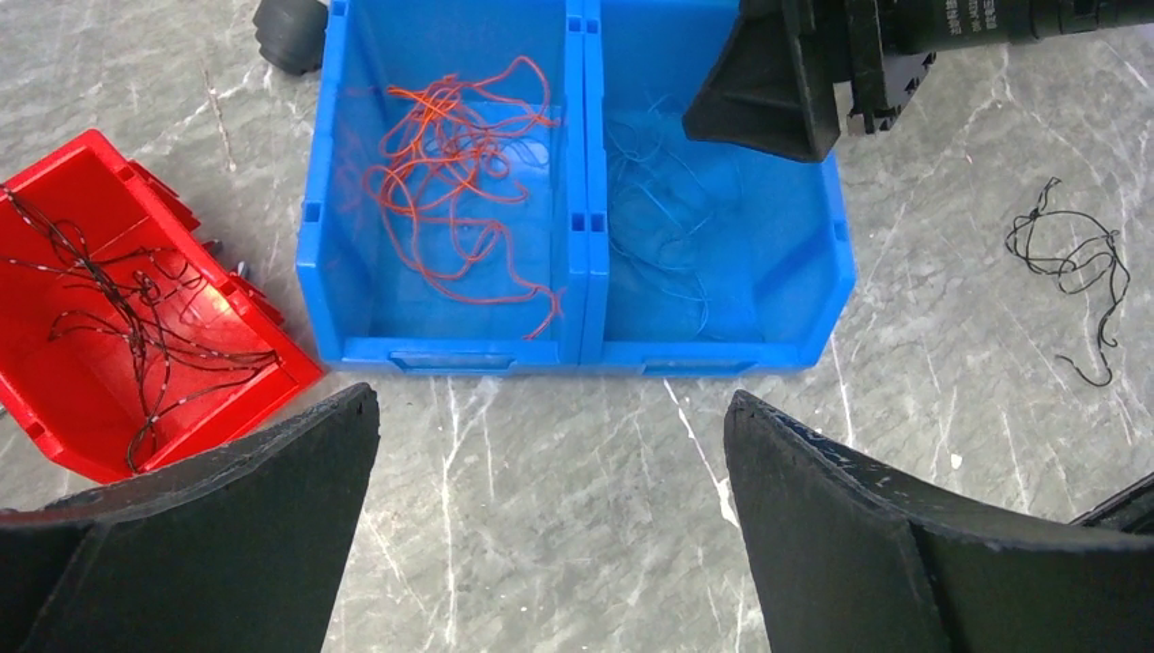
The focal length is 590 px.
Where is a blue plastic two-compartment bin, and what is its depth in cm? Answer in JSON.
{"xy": [686, 234], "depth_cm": 45.0}
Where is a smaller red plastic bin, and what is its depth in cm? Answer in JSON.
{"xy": [70, 388], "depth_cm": 33.2}
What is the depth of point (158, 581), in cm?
7.0
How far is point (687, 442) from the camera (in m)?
0.407
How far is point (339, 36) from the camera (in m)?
0.341
